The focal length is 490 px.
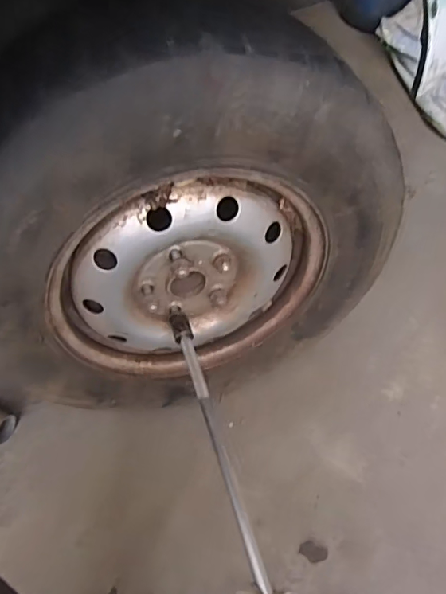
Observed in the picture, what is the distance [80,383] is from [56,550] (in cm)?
30.2

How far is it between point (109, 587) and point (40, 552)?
0.131m

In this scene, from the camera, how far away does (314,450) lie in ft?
2.870

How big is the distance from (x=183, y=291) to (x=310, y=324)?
216 millimetres

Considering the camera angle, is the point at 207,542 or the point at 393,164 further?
the point at 207,542

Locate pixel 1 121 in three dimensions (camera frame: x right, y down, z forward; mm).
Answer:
(-200, -152, 448)

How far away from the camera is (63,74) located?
1.460 ft

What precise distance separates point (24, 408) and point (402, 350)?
0.749 meters

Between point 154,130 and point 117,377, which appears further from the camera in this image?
point 117,377

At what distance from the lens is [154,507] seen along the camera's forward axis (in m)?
0.796

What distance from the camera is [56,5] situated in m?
0.507

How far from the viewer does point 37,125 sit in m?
0.448

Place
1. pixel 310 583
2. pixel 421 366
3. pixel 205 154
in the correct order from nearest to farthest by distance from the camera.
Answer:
pixel 205 154 < pixel 310 583 < pixel 421 366

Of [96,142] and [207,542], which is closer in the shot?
[96,142]

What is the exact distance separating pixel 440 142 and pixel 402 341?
0.650 metres

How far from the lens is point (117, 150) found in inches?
18.35

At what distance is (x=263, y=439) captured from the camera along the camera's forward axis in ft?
2.884

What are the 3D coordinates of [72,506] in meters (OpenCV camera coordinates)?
(-0.264, 0.370, 0.797)

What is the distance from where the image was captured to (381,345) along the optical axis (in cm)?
101.9

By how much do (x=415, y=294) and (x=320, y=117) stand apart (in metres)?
0.681

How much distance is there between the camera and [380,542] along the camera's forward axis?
2.560 feet

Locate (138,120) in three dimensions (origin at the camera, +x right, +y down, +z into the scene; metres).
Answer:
(-0.077, -0.153, 0.457)

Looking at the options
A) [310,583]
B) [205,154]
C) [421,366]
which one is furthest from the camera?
[421,366]
